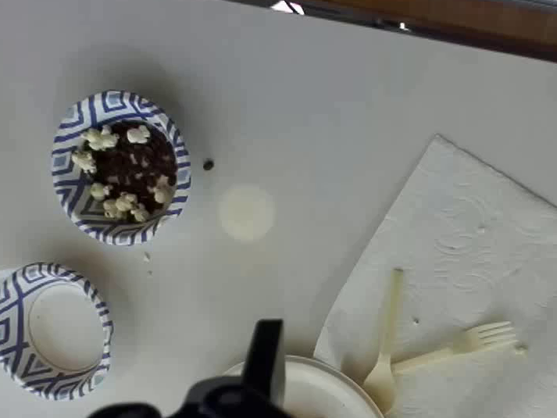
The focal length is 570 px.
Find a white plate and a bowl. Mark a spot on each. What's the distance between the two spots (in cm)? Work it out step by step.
White plate: pixel (323, 396), depth ≈ 58.4 cm
Bowl: pixel (111, 107), depth ≈ 57.4 cm
Difference across the image ≈ 36.1 cm
Depth difference = 58.4 - 57.4 = 1.0 cm
Total distance = sqrt(difference across the image^2 + depth difference^2) = sqrt(36.1^2 + 1.0^2) = 36.1 cm
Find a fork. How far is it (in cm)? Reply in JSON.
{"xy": [493, 335], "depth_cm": 54.5}
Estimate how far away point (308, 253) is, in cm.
57.5
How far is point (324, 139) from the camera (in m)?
0.554
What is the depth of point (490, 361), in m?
0.549
